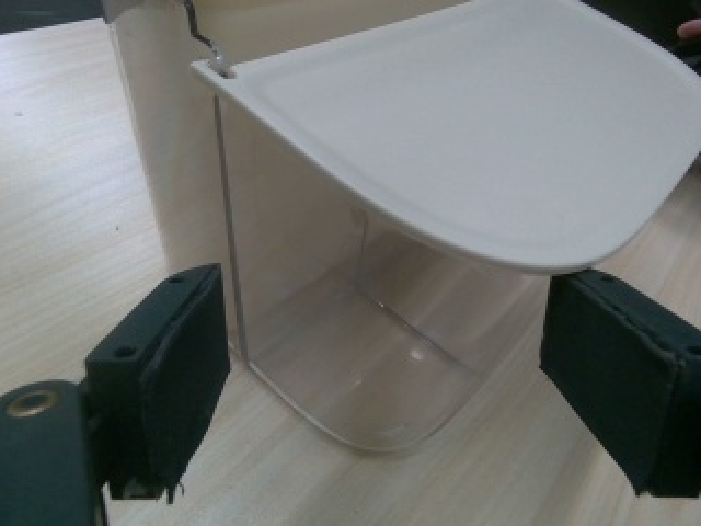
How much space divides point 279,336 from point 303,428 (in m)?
0.043

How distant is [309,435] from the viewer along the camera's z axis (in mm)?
178

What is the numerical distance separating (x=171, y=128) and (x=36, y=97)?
0.262 metres

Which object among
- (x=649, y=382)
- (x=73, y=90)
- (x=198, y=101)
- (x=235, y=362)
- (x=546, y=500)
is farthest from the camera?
(x=73, y=90)

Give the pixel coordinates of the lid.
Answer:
(489, 121)

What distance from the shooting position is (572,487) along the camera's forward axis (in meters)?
0.177

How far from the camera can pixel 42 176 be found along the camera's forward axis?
0.263 m

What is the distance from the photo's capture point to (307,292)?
0.225 m

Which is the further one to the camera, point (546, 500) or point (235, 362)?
point (235, 362)

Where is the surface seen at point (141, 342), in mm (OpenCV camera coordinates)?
(-31, 12, 70)

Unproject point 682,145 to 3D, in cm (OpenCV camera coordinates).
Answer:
(8.2, -2.9, 11.8)

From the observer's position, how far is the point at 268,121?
0.274 feet

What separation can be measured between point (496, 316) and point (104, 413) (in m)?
0.196

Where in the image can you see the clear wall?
[358, 351]

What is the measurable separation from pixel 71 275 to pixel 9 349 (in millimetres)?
43

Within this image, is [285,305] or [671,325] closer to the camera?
[671,325]

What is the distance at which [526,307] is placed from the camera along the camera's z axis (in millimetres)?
239

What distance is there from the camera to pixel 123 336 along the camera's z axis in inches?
2.82

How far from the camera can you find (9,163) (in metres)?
0.268
